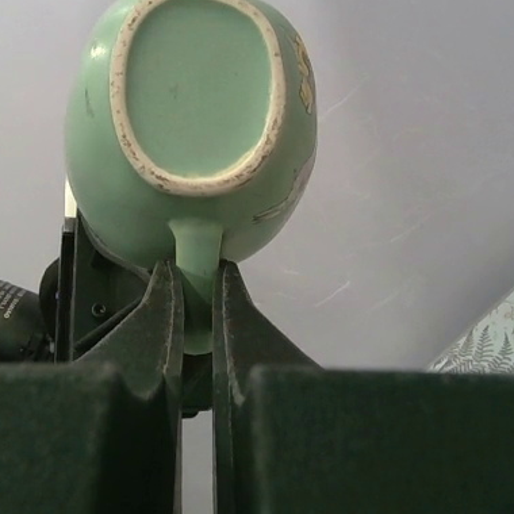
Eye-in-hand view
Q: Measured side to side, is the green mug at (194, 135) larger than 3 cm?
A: Yes.
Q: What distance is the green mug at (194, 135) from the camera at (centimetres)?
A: 12.6
